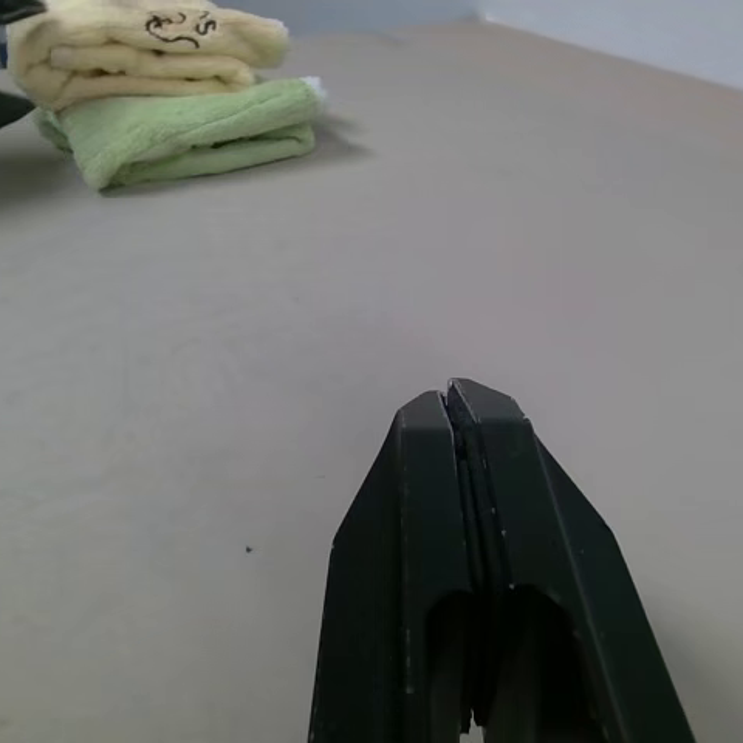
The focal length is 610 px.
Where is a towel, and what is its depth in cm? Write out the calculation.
Location: (85, 50)
Edges: (10, 54), (284, 54)
Apparent size = 284 - 10 = 274 px
Actual size ≈ 16.6 cm
Distance = focal length * actual size / apparent size = 610 * 16.6 / 274 = 37.0 cm
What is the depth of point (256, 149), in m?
0.400
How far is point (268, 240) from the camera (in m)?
0.322
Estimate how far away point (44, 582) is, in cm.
17.0
